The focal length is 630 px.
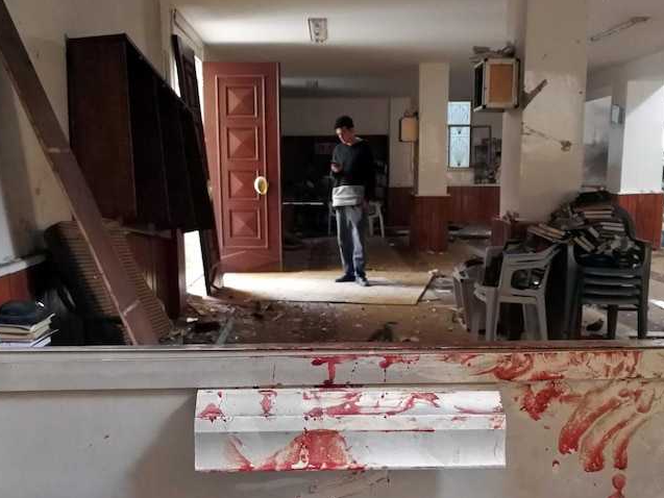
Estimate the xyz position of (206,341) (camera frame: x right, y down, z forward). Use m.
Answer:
(-0.78, 0.58, 3.95)

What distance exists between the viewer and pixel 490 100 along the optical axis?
4.11 m

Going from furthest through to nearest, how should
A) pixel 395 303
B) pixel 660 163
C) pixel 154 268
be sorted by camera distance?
pixel 660 163 > pixel 395 303 > pixel 154 268

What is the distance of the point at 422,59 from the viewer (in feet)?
25.1

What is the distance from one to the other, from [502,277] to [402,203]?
26.6ft

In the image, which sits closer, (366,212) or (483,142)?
(366,212)

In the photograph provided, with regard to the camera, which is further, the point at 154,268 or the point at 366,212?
the point at 366,212

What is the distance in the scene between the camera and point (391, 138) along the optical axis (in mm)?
11782

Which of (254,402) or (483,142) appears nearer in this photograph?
(254,402)

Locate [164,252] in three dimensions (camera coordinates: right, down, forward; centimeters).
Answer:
(-119, 3, 448)

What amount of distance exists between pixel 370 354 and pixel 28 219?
6.20 ft

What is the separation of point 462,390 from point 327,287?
4.77m

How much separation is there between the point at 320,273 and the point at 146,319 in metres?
4.09

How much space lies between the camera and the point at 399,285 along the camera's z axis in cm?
586

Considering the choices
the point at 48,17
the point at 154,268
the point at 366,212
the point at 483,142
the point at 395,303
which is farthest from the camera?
the point at 483,142

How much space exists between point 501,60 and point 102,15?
8.04 ft

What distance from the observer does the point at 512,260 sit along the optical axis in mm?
3602

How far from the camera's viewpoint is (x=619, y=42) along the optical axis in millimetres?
6544

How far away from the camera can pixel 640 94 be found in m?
7.80

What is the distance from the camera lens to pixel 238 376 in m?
1.11

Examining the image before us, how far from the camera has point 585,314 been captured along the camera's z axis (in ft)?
15.8

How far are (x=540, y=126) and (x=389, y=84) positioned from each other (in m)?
6.19

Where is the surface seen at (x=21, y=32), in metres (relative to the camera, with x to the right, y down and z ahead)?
(-1.20, -0.84, 2.47)
